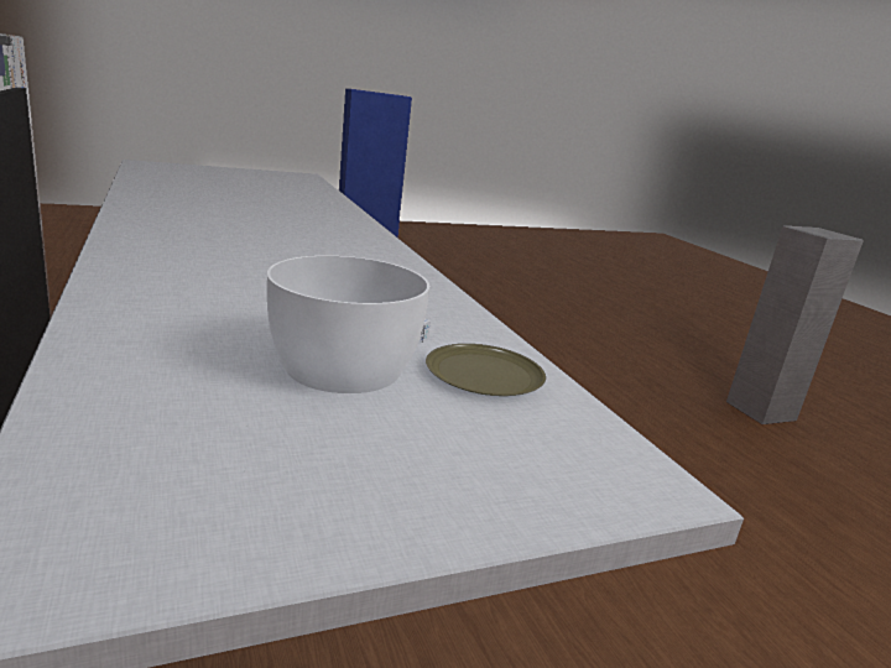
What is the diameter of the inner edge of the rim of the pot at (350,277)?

6.2 inches

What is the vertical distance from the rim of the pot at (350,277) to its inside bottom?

3.9 inches

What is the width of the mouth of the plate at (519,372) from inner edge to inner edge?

5.1 inches

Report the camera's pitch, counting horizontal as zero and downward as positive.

21°

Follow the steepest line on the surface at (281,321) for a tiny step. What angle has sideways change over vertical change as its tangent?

5°

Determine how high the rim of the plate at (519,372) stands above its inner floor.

0.3 inches

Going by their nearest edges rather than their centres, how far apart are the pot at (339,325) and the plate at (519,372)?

0.8 inches

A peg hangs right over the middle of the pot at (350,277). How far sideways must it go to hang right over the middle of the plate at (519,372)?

6.2 inches

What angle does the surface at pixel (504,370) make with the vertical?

90°

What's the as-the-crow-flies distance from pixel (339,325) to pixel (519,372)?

9.4 inches

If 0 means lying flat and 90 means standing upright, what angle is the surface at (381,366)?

74°

